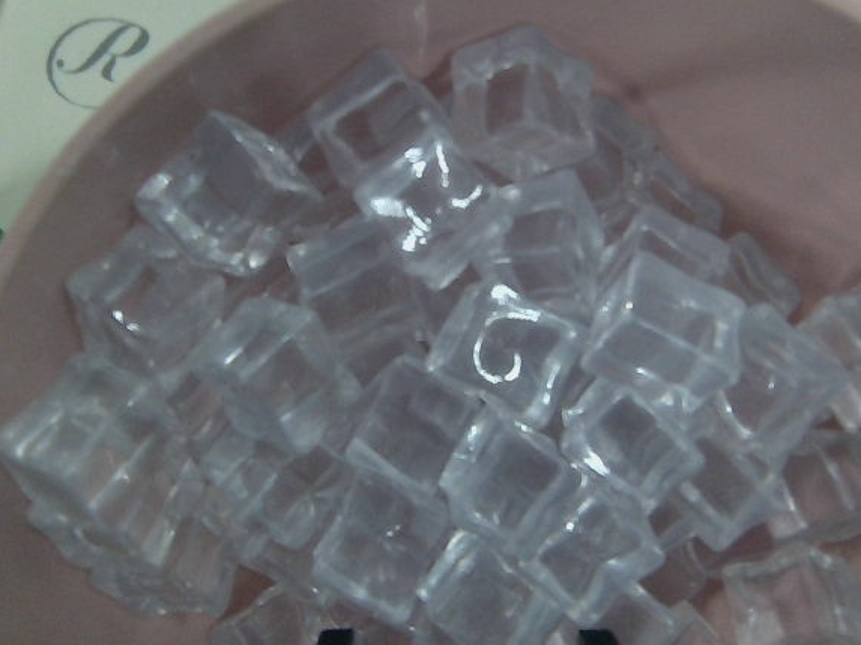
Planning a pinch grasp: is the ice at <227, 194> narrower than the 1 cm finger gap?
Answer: no
